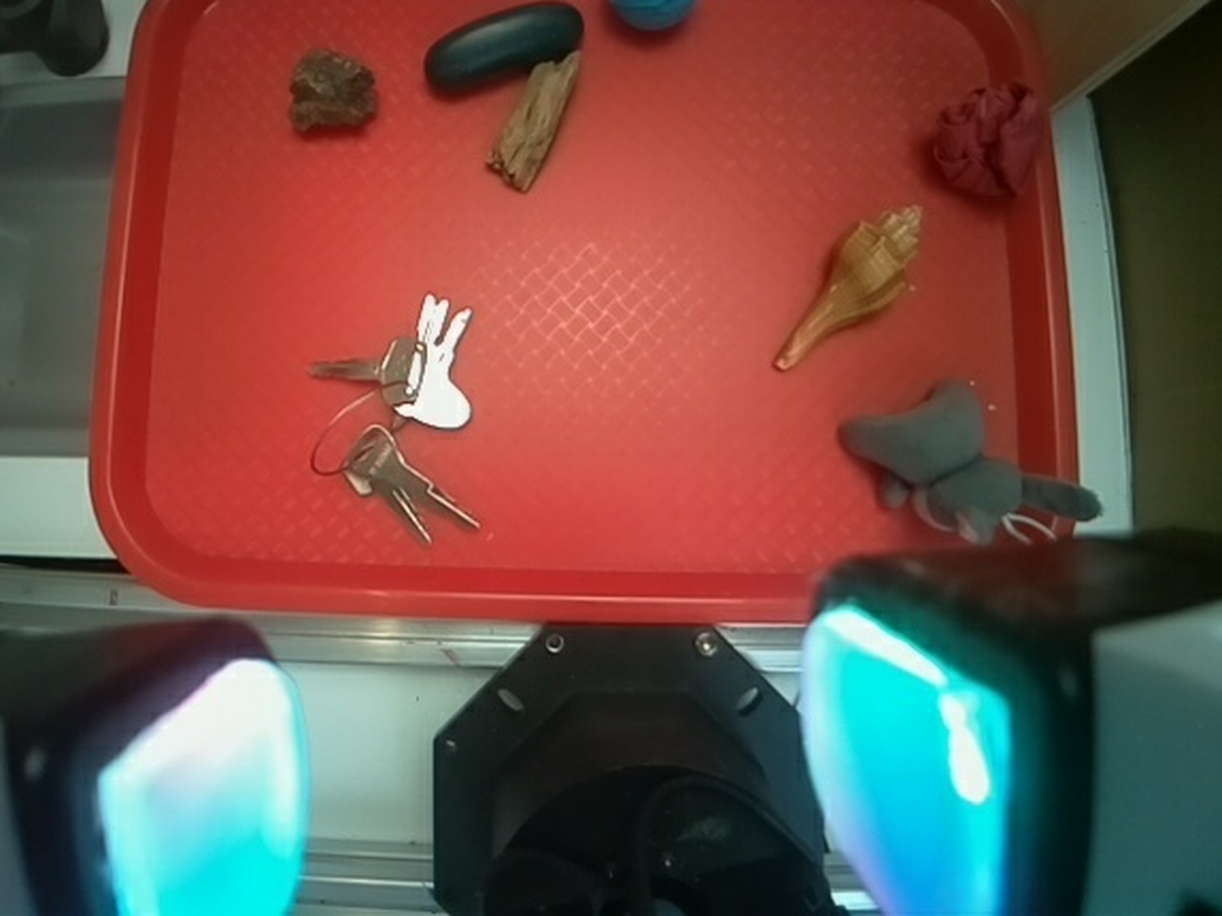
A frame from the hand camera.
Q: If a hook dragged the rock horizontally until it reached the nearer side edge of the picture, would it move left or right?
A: left
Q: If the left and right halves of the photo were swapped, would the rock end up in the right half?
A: yes
